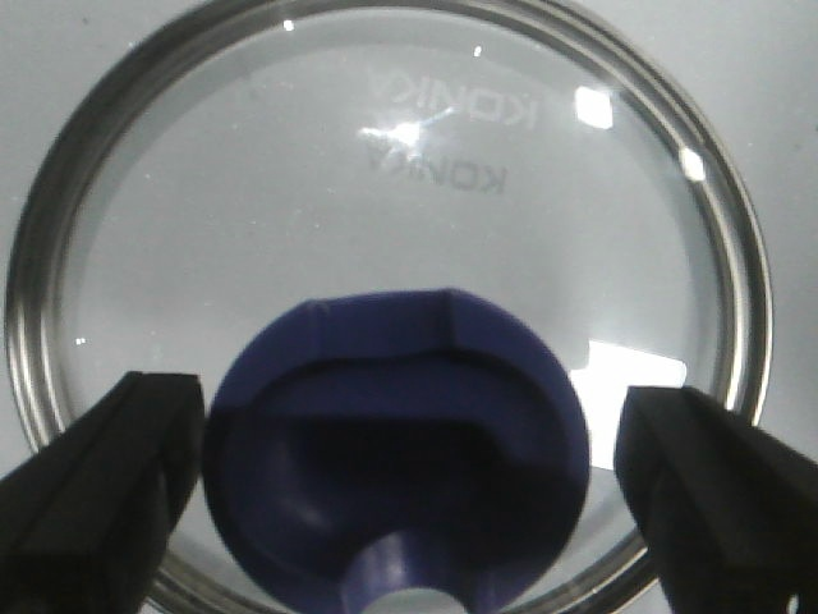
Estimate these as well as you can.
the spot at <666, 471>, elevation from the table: 0.07 meters
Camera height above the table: 0.15 meters
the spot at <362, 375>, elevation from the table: 0.05 meters
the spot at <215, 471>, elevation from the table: 0.06 meters
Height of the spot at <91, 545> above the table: 0.09 meters
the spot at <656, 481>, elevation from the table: 0.07 meters
